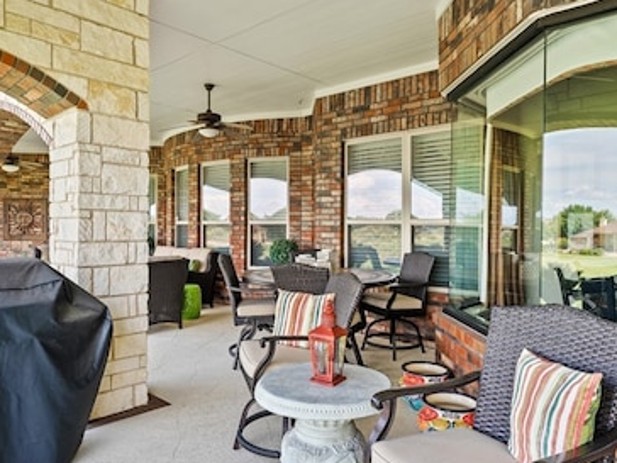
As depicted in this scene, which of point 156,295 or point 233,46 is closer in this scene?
point 233,46

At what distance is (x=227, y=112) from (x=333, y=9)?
3.77 metres

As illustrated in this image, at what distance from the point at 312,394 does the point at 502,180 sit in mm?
2190

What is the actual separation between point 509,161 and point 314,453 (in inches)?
92.6

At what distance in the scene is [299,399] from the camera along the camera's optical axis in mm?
1874

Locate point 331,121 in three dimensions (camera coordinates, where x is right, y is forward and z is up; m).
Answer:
(0.29, 6.02, 1.42)

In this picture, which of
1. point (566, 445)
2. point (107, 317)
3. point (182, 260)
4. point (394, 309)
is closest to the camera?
point (566, 445)

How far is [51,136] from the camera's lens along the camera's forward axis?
3.10 metres

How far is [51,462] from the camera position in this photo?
235 centimetres

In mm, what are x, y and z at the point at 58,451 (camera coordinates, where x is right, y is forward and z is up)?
(-1255, 2372, -1104)

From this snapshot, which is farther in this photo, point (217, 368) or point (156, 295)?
point (156, 295)

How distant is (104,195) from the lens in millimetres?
2974

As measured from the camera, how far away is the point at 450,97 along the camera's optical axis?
3785 millimetres

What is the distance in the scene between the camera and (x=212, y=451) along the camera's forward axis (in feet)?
8.64

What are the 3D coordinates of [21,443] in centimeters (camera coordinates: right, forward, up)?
(-138, 227, -102)

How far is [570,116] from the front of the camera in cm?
264

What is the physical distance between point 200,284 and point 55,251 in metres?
4.12

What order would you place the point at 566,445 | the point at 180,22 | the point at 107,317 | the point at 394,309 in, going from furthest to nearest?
the point at 394,309, the point at 180,22, the point at 107,317, the point at 566,445

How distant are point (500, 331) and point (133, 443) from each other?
212cm

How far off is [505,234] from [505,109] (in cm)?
85

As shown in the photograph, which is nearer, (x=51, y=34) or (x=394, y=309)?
(x=51, y=34)

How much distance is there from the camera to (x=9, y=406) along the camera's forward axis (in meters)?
2.23

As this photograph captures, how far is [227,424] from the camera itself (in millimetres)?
3002
